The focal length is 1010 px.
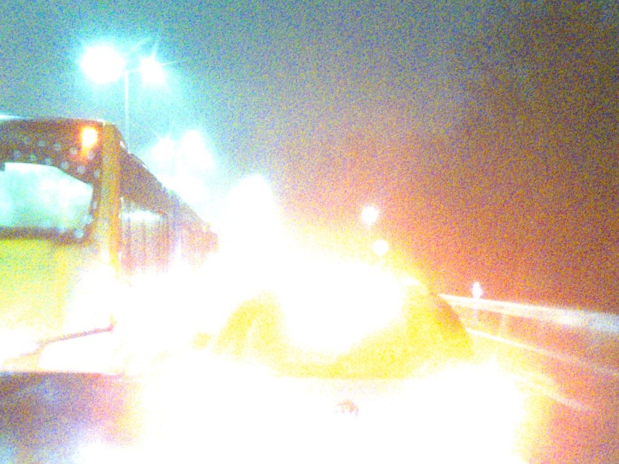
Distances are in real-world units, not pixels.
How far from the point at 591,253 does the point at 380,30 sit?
3391cm

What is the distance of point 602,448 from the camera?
29.9 feet

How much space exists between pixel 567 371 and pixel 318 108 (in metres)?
12.4

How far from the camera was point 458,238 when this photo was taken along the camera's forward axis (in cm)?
5960

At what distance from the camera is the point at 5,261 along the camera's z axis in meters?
10.7

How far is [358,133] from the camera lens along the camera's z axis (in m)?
4.94

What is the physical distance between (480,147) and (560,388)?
1430 inches

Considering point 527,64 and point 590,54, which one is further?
point 527,64

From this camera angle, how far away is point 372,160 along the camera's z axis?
15.1ft

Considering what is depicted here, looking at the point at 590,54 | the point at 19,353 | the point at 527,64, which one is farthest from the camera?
the point at 527,64

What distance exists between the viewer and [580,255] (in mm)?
34976

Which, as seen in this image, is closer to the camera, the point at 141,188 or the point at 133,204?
the point at 141,188

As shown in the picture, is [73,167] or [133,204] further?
[133,204]

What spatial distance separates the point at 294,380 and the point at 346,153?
106 cm

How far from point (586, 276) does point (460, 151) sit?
60.0 ft

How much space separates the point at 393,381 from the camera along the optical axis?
4.70 m

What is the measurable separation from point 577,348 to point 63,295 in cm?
1280

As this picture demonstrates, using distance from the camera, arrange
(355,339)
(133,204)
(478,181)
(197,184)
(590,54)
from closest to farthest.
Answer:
(355,339) → (197,184) → (133,204) → (590,54) → (478,181)

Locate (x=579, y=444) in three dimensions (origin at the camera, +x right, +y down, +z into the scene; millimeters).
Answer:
(2500, 1873, 9315)

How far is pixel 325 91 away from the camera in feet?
14.9

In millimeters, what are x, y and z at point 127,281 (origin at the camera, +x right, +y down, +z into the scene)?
(-1955, 509, 10890)

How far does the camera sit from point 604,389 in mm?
13757

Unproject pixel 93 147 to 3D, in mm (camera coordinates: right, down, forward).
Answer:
(-2293, -855, 10789)
